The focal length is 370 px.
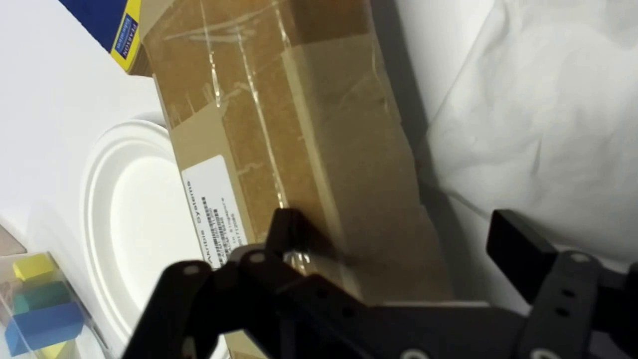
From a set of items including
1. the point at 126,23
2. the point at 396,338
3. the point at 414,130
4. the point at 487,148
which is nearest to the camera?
the point at 396,338

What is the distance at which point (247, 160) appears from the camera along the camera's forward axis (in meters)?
0.168

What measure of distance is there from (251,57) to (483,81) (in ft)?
0.331

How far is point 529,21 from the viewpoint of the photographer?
147mm

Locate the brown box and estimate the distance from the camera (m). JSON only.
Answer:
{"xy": [309, 139], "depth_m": 0.139}

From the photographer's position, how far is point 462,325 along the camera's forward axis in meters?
0.089

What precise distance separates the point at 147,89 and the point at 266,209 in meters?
0.195

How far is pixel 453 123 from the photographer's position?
0.171 metres

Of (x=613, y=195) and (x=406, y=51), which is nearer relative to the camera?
(x=613, y=195)

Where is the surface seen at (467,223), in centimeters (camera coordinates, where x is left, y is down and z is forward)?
(-7.1, 2.1, 17.9)

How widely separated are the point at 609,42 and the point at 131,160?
12.93 inches

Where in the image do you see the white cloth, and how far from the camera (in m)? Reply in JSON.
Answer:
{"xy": [538, 114], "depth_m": 0.153}

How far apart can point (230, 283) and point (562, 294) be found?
0.090 meters

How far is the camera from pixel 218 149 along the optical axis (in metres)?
0.183

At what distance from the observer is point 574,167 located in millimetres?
149

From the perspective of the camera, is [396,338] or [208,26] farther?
[208,26]

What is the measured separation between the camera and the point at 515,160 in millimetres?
160

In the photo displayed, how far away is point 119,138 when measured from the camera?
0.981ft

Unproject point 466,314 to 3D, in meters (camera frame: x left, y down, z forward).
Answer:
(-0.037, 0.034, 0.093)
